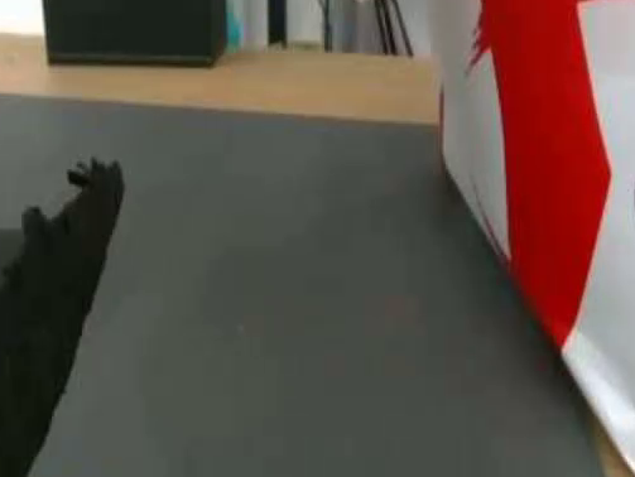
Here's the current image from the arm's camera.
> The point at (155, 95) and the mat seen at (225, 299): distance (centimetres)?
35.4 cm
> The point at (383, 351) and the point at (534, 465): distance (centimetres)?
7.8 cm
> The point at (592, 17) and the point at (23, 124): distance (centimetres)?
49.5 cm
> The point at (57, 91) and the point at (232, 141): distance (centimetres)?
25.1 cm
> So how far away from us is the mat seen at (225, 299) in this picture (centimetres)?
32.1 cm
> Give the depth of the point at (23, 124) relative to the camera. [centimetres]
54.5 cm
